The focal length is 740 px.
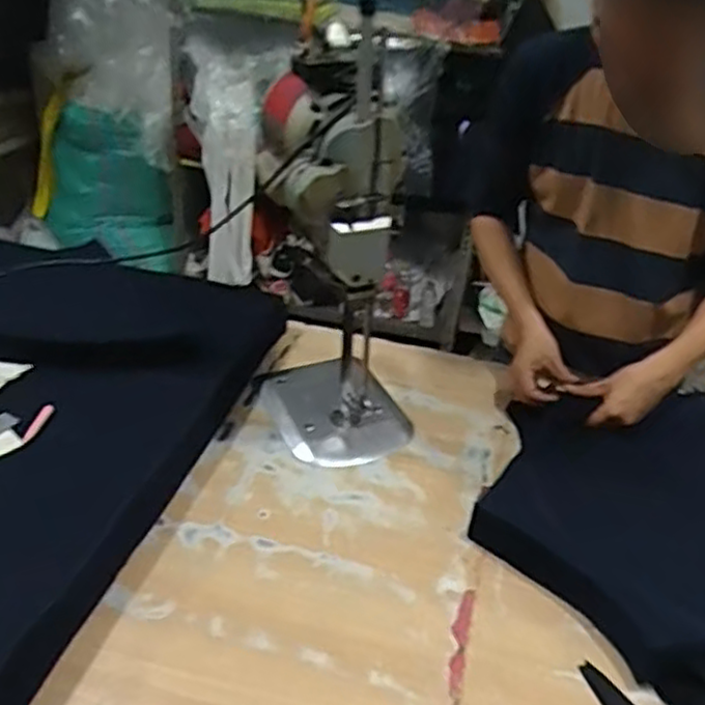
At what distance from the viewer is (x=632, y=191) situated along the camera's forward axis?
1102mm

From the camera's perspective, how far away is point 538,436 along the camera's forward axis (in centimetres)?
108.5

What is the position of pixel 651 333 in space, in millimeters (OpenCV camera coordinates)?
(480, -31, 1185)

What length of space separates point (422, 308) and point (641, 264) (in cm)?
125.0

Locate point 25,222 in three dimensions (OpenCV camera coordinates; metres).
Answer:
(-1.045, -0.416, 2.405)

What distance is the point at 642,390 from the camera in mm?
1041

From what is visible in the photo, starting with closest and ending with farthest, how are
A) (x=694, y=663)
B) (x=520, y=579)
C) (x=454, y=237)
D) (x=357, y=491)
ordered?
(x=694, y=663) → (x=520, y=579) → (x=357, y=491) → (x=454, y=237)

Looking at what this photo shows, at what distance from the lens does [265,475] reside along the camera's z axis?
40.55 inches

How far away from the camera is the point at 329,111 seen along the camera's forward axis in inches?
35.63

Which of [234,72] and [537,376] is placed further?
[234,72]

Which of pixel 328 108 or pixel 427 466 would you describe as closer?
pixel 328 108

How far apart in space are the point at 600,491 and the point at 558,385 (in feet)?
0.556

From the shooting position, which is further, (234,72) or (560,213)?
(234,72)

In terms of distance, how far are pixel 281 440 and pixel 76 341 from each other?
1.055 feet

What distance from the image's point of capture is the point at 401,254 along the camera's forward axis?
2.367 metres

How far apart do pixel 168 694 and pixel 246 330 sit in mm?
586

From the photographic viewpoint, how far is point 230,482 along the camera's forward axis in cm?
100.9

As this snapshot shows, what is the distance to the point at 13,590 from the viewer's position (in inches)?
30.14

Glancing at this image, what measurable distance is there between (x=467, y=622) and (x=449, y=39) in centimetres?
171.0

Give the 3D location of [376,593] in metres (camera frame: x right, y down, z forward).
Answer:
(0.029, 0.282, 0.871)

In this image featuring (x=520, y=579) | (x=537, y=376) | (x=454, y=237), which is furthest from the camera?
(x=454, y=237)

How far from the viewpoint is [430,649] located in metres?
0.815

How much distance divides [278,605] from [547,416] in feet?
1.605
